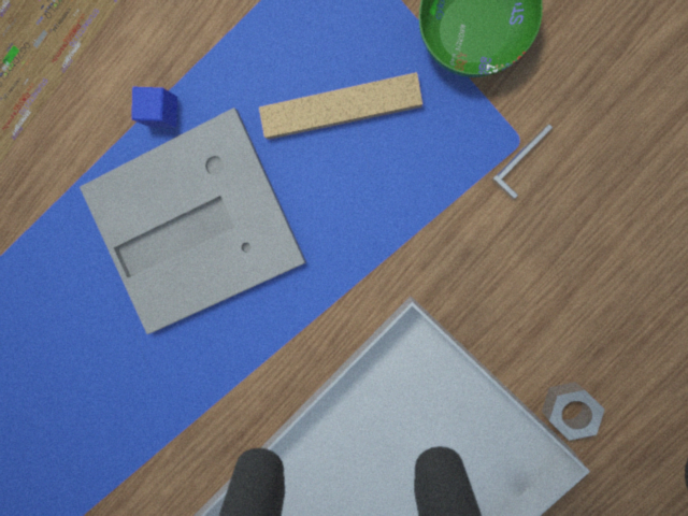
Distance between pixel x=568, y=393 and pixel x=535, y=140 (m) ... 0.21
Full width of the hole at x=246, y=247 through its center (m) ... 0.01
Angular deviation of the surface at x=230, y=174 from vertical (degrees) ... 90
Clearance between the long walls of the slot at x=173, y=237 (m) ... 0.03
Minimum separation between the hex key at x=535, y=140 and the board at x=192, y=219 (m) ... 0.18
